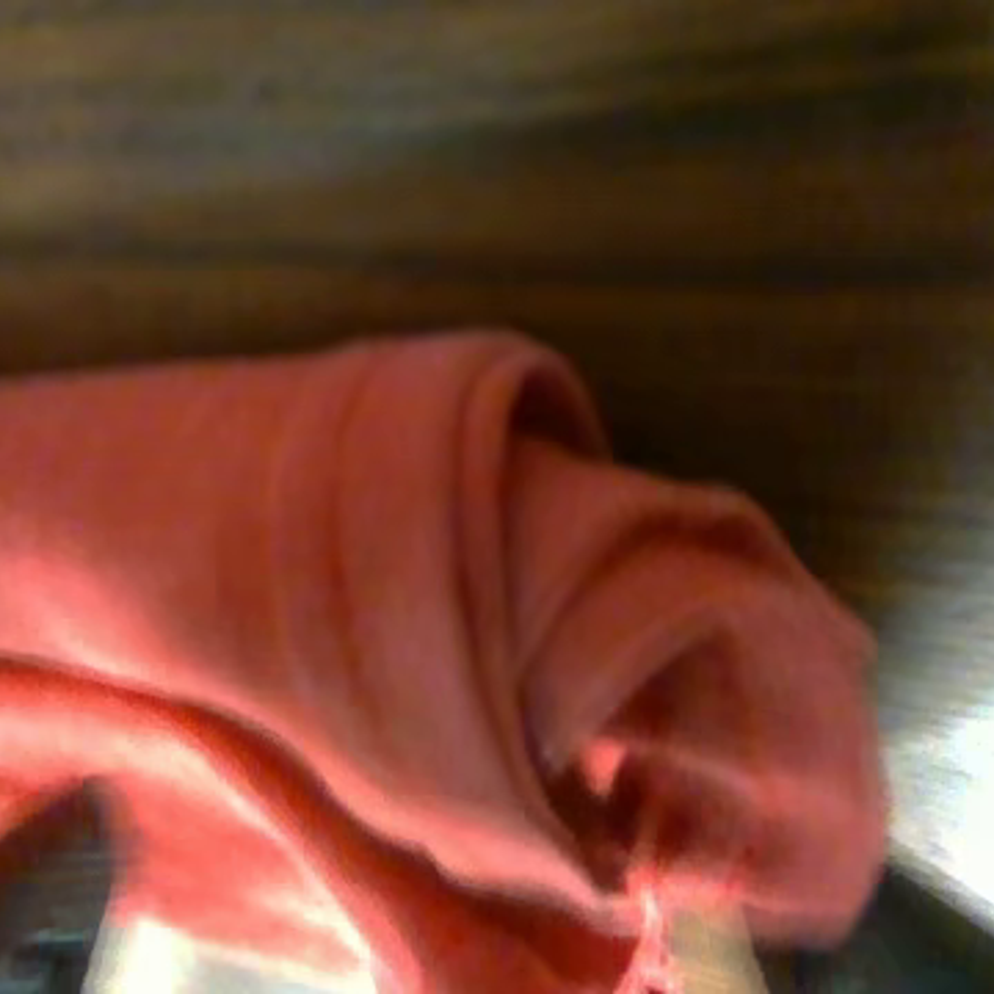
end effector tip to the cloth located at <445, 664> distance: 3.5 cm
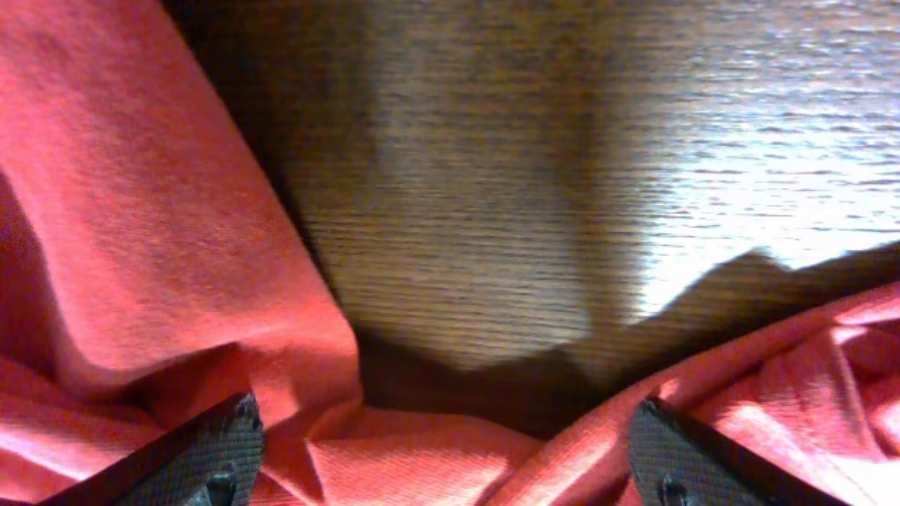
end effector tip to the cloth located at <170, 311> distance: 5.7 cm
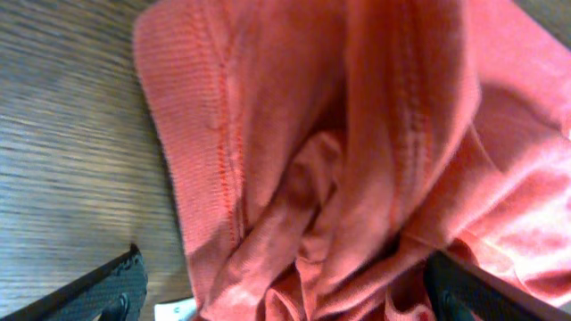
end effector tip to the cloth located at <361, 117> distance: 5.4 cm
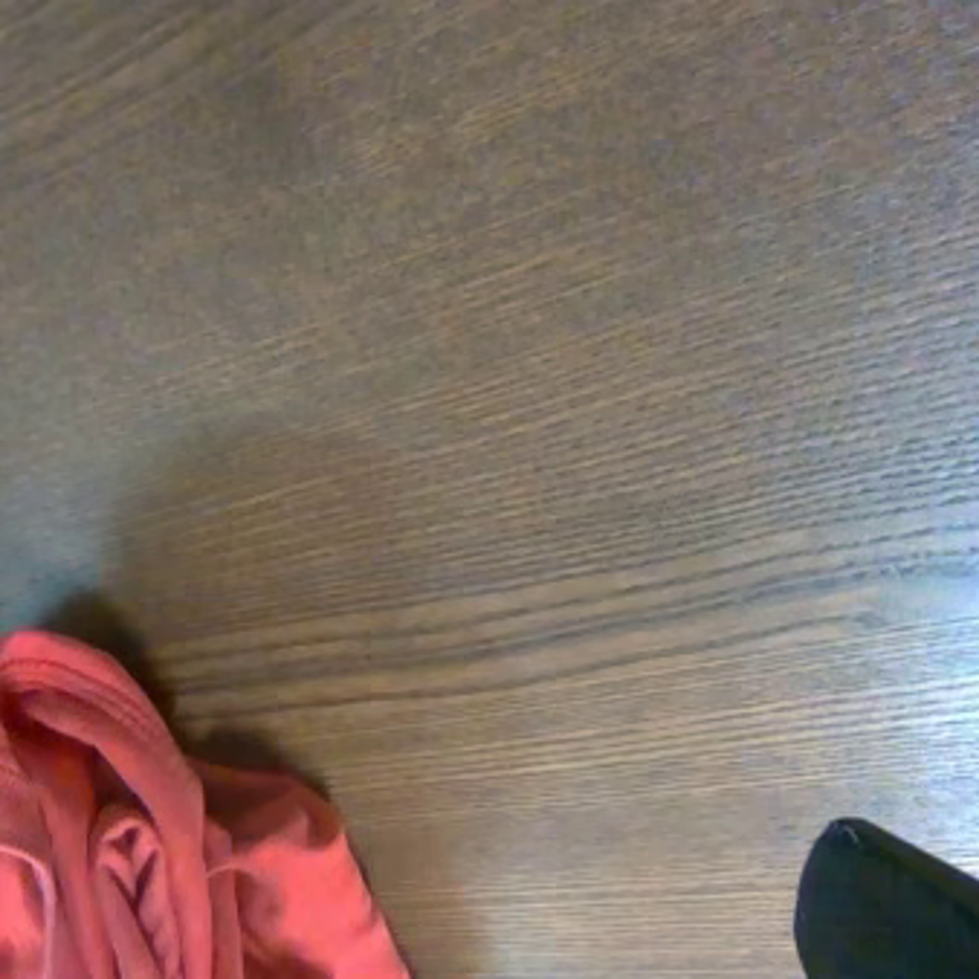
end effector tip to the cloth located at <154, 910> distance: 19.0 cm
